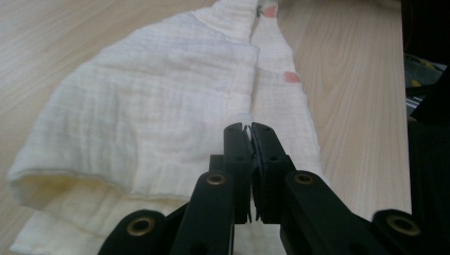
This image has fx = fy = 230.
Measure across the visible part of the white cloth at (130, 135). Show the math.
Real size ≈ 19.6 cm
Opposite edges: (9, 177), (299, 78)
Apparent size = √((299 − 9)² + (177 − 78)²) = 306 px
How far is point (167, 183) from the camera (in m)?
0.107
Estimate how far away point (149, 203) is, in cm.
11.0
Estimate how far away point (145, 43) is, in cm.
16.7
